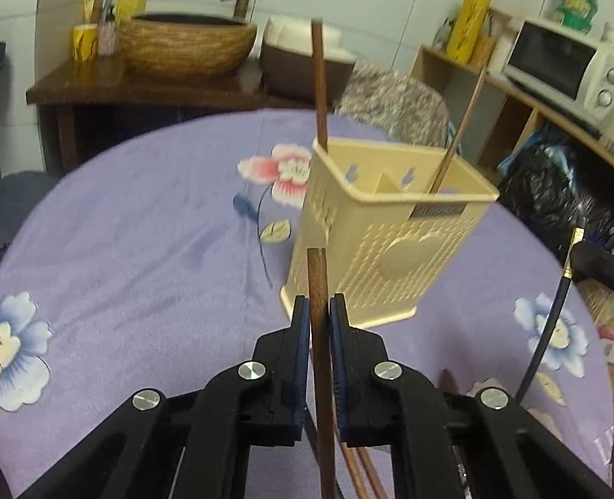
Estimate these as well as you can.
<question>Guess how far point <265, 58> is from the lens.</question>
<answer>It's about 0.71 metres away.</answer>
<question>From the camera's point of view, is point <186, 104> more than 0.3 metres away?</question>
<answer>yes</answer>
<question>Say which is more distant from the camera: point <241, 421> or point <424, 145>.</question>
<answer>It would be point <424, 145>.</answer>
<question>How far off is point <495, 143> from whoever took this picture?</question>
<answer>1.08 metres from the camera.</answer>
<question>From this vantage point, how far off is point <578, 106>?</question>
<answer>Roughly 0.66 metres.</answer>
